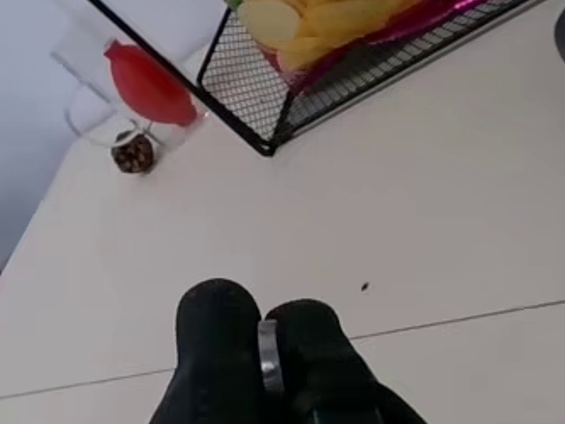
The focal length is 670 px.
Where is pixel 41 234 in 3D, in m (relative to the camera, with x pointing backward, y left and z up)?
(-0.753, 0.281, -0.026)

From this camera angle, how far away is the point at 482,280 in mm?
254

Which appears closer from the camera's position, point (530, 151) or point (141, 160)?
point (530, 151)

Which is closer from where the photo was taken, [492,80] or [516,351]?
[516,351]

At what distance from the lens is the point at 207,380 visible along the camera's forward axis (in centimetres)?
7.4

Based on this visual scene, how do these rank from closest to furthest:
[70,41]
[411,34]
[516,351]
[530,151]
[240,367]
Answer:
[240,367] → [516,351] → [530,151] → [411,34] → [70,41]

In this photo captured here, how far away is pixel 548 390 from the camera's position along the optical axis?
0.208 metres

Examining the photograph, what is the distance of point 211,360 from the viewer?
0.080 metres

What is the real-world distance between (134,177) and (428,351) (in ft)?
1.434

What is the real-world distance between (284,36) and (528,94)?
14.1 cm

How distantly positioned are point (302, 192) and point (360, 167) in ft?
0.131

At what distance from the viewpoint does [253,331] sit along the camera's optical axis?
9.1cm

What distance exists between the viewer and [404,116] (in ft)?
1.185

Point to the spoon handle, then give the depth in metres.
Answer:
(263, 355), 0.084 metres

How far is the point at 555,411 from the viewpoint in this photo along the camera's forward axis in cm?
20.2

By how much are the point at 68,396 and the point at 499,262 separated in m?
0.308

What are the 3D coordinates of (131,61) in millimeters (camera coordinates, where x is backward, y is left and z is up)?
(-557, 126, 125)

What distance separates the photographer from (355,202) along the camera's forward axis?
13.51 inches
